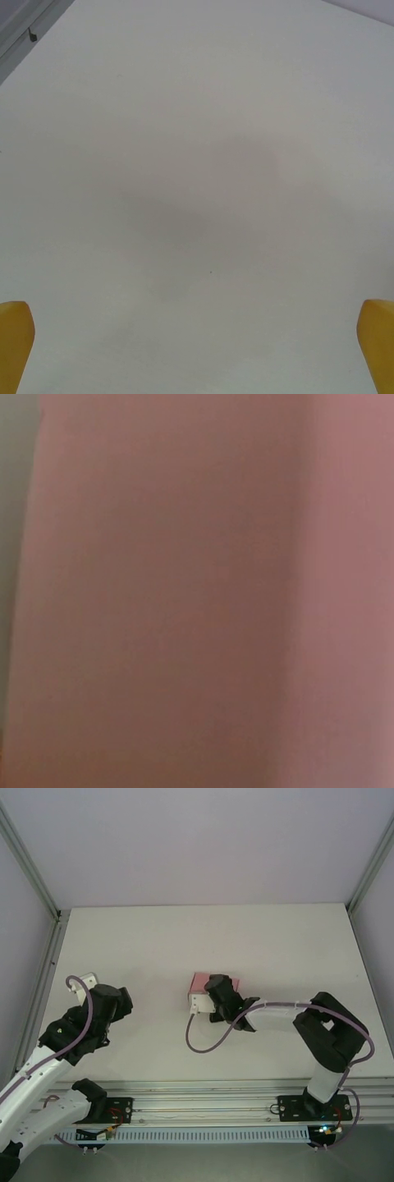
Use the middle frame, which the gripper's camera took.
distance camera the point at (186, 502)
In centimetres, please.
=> 7.3
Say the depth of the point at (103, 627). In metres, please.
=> 0.079
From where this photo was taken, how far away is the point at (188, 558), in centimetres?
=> 7.4
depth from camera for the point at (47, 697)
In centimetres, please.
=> 8.3
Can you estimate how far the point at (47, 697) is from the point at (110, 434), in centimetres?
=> 3.5
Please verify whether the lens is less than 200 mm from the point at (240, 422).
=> Yes.
